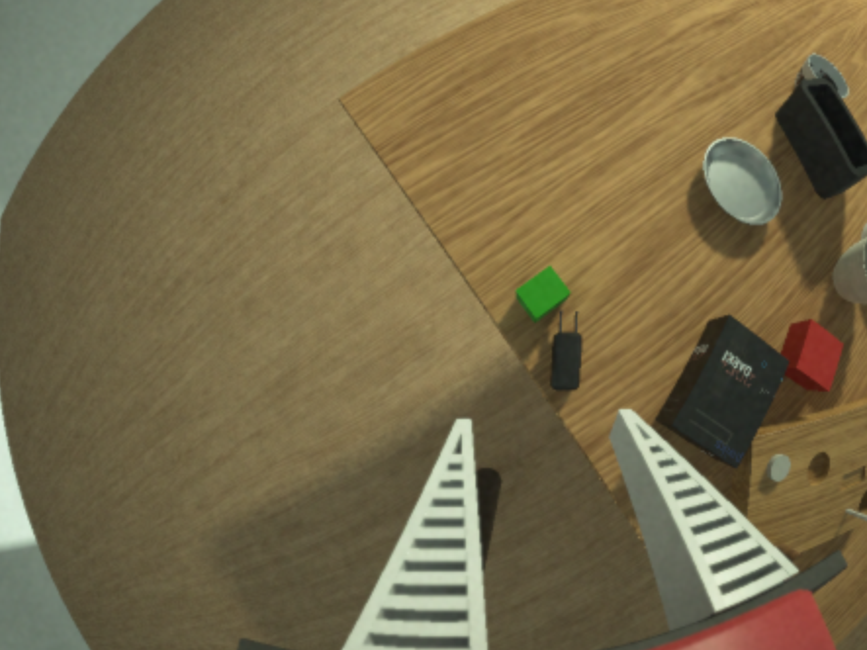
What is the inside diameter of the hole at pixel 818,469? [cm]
3.2
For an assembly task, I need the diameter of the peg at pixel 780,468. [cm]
2.3
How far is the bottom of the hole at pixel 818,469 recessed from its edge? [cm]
1.0
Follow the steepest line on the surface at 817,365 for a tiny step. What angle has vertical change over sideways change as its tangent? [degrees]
1
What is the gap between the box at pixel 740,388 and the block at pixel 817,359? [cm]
1.4
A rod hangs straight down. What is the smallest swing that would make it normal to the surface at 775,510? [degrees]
0
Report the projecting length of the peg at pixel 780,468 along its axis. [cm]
0.7
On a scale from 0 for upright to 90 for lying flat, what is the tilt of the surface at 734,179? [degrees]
90
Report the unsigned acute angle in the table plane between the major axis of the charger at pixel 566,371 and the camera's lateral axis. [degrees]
84
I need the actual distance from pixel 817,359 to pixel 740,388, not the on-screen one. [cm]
9.7
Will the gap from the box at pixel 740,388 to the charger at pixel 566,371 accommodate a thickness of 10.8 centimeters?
no
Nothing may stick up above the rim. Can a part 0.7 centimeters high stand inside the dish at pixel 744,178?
yes
